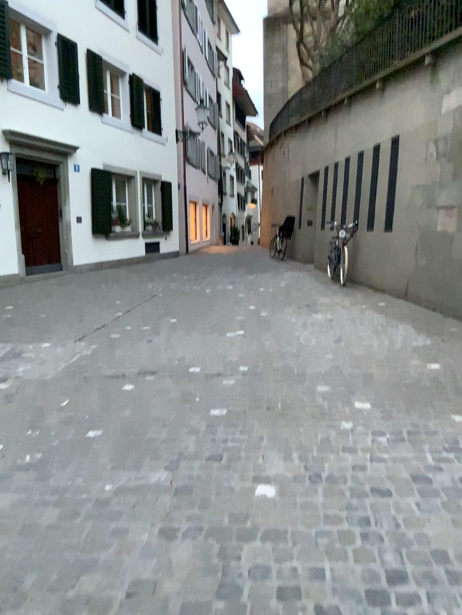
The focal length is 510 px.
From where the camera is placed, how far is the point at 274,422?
130 inches

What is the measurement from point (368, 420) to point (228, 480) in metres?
1.16

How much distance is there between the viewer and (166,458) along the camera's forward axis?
9.28 ft

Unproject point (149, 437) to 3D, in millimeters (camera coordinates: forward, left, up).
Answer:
(3133, 495, -837)

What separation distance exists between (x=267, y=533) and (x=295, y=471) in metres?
0.56

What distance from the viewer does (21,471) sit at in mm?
2785

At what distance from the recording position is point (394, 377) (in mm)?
4133

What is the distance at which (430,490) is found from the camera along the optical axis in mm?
2418

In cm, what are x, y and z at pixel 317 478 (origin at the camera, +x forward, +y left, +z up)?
(256, -44, -89)

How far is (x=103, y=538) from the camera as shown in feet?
6.97

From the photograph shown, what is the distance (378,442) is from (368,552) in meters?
1.05

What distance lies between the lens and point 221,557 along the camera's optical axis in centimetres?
197

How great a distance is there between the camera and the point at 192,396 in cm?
386

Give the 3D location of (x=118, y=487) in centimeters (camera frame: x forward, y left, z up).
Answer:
(254, 56, -93)

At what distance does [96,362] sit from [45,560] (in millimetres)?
2981

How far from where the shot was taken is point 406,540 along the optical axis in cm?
204
